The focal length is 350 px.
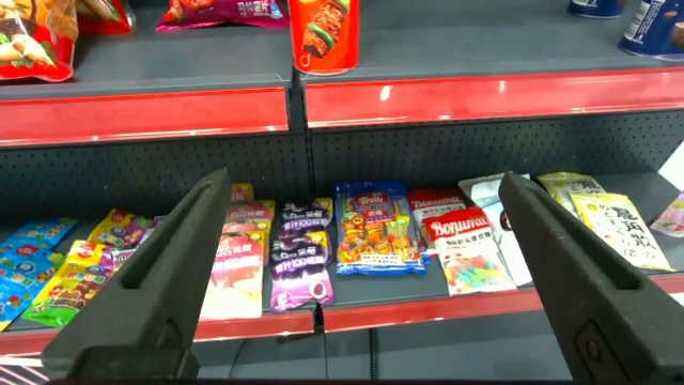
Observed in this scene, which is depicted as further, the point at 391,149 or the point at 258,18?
the point at 391,149

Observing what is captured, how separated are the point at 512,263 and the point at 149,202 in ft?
2.531

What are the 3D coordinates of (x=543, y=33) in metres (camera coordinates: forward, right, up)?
(0.410, 0.240, 0.201)

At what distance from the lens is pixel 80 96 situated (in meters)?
0.305

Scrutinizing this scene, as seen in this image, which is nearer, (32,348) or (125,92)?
(125,92)

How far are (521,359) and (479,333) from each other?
0.398 feet

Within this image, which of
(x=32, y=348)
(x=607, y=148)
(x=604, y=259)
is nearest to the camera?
(x=604, y=259)

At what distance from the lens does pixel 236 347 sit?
36.67 inches

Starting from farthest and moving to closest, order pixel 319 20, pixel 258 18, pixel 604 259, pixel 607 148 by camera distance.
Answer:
pixel 607 148, pixel 258 18, pixel 319 20, pixel 604 259

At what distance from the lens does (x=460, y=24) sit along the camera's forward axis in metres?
0.441

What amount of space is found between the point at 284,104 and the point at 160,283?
0.844 feet

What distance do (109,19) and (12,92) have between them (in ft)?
0.588

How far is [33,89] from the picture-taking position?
313mm

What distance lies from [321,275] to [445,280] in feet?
0.742

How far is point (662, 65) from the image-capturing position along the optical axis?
1.088ft

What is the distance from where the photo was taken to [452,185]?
817 mm

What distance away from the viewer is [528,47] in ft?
1.225

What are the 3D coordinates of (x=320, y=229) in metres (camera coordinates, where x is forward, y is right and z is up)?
(0.699, -0.048, -0.059)

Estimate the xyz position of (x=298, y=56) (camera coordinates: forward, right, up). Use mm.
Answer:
(326, -43, 138)

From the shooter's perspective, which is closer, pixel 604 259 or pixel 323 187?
pixel 604 259

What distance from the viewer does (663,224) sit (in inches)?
27.86

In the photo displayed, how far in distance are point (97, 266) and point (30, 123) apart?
0.433m

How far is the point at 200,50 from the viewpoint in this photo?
1.243 ft
